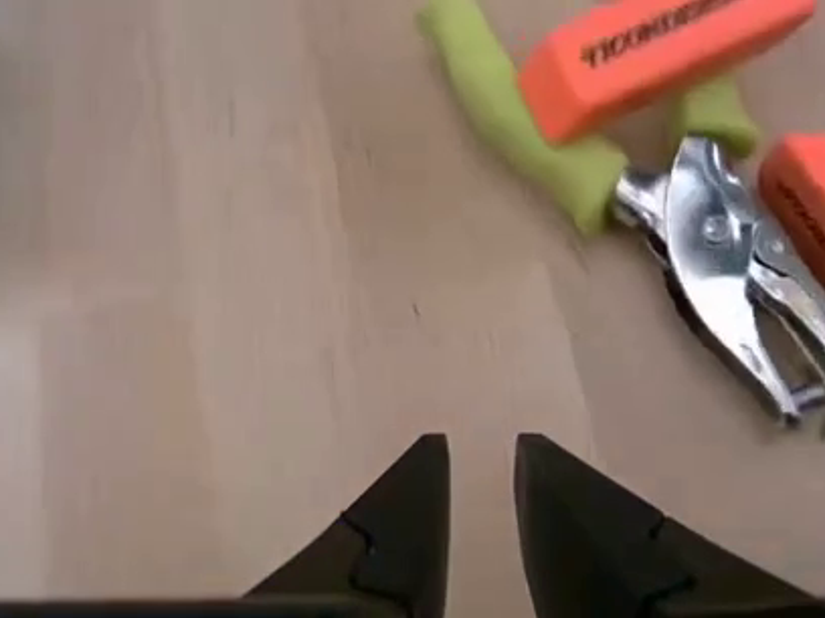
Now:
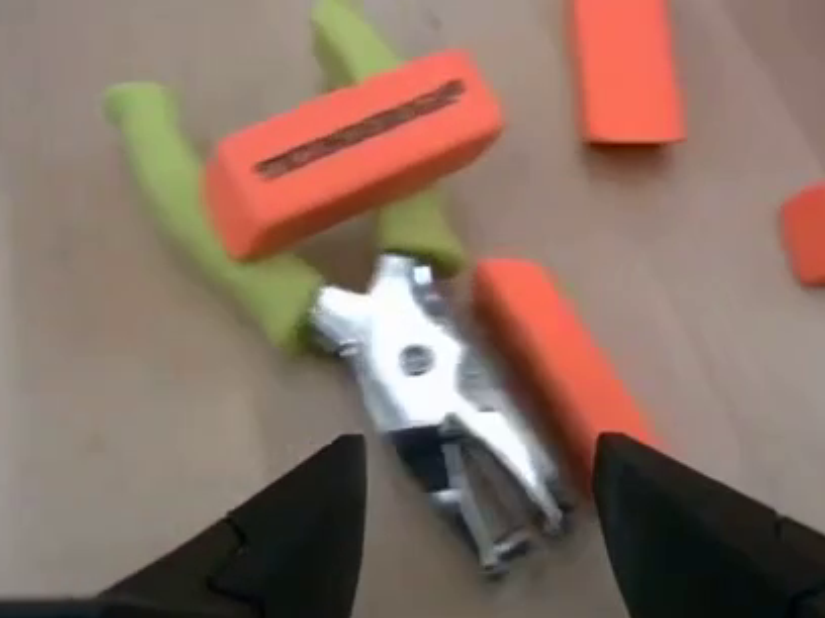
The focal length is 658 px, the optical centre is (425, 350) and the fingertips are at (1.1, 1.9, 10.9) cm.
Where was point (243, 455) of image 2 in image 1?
[544, 324]
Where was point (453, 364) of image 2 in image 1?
[750, 235]
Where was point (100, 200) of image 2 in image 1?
[407, 102]
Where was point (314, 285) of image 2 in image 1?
[621, 165]
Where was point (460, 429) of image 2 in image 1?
[756, 292]
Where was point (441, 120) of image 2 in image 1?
[755, 3]
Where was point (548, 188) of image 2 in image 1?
out of view
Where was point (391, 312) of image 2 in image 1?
[691, 188]
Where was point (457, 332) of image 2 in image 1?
[754, 205]
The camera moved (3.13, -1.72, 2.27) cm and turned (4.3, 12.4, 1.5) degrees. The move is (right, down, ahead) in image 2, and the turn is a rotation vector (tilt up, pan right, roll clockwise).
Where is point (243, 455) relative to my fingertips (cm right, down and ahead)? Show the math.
Same point in image 1: (544, 324)
Lens distortion: small
Corrected for the turn = (544, 324) rotated by (-4.3, -12.4, -1.5) degrees = (400, 372)
Parallax in x = 400 - 243 = 157 px
Pixels from centre = 400 - 425 = -25 px
Depth = (focal length × move right - pixels from centre × move ahead) / parallax = (658 × 3.13 - (-25) × 2.27) / 157 = (2059.54 - (-56.75)) / 157 = 2116.29 / 157 = 13.5 cm
Right of the camera = (x - centre x) × depth / focal length = (243 - 425) × 13.5 / 658 = -3.7 cm
Down from the camera = (y - centre y) × depth / focal length = (455 - 350) × 13.5 / 658 = 2.2 cm
From the fingertips = (right, down, depth) - fingertips = (-3.7, 2.2, 13.5) - (1.1, 1.9, 10.9) = (-4.8, 0.3, 2.6) cm
Is that point where the fingertips would close? no
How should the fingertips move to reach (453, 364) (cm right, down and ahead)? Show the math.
Same point in image 1: (750, 235)
Lens distortion: small
Corrected for the turn = (750, 235) rotated by (-4.3, -12.4, -1.5) degrees = (583, 286)
Parallax in x = 583 - 453 = 130 px
Pixels from centre = 583 - 425 = 158 px
Depth = (focal length × move right - pixels from centre × move ahead) / parallax = (658 × 3.13 - 158 × 2.27) / 130 = (2059.54 - 358.66) / 130 = 1700.88 / 130 = 13.1 cm
Right of the camera = (x - centre x) × depth / focal length = (453 - 425) × 13.1 / 658 = 0.6 cm
Down from the camera = (y - centre y) × depth / focal length = (364 - 350) × 13.1 / 658 = 0.3 cm
From the fingertips = (right, down, depth) - fingertips = (0.6, 0.3, 13.1) - (1.1, 1.9, 10.9) = (-0.5, -1.6, 2.2) cm
Is that point where the fingertips would close? no
